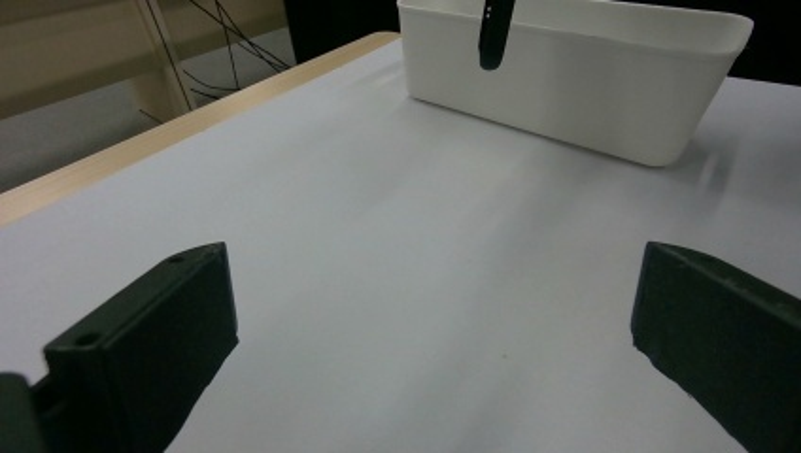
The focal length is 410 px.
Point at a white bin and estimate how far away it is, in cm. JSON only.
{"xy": [569, 85], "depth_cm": 33.2}
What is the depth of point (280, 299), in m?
0.25
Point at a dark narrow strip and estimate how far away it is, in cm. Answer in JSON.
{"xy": [492, 31], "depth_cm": 21.0}
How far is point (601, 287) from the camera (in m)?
0.25
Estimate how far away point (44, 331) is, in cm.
23.4
